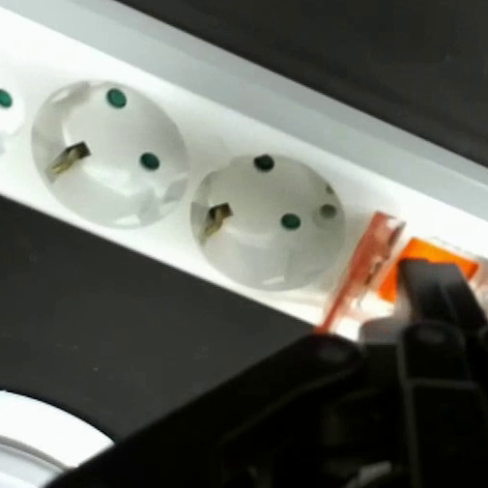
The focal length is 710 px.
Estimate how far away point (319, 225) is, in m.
0.19
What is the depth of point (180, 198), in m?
0.19
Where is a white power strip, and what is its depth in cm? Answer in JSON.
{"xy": [88, 112], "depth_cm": 18.6}
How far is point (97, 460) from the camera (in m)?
0.09
